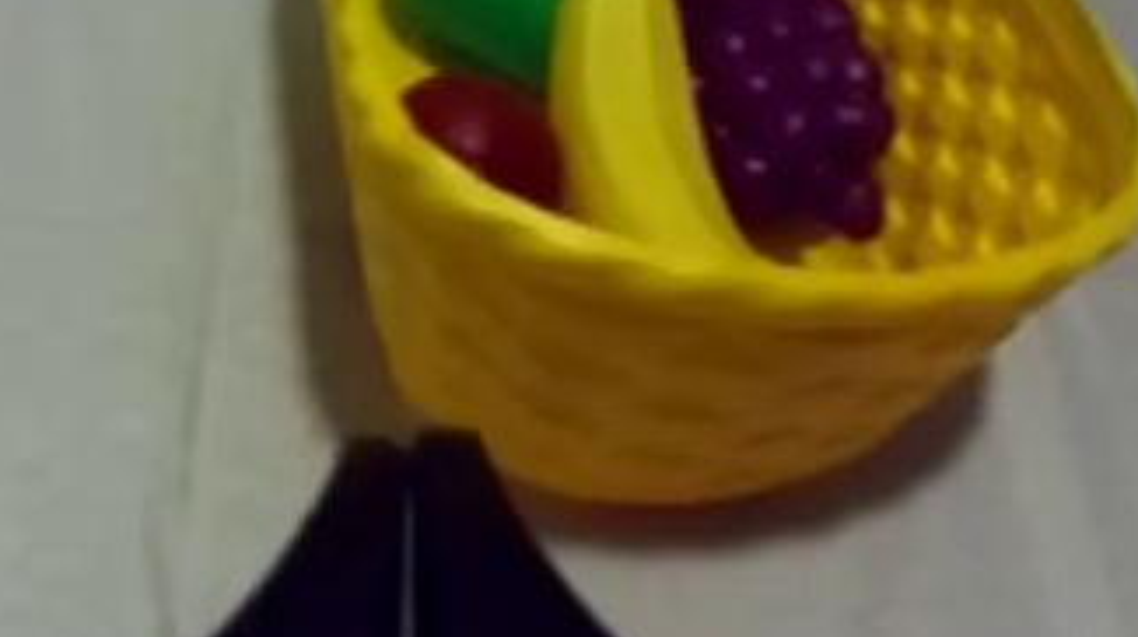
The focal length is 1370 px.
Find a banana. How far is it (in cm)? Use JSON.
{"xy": [649, 197], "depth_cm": 31.1}
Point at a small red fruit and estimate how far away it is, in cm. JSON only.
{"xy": [477, 117], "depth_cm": 31.7}
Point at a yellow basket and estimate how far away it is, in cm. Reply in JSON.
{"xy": [656, 376], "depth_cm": 23.8}
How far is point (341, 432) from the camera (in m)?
0.301
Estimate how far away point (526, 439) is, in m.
0.267
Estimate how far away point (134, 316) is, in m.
0.312
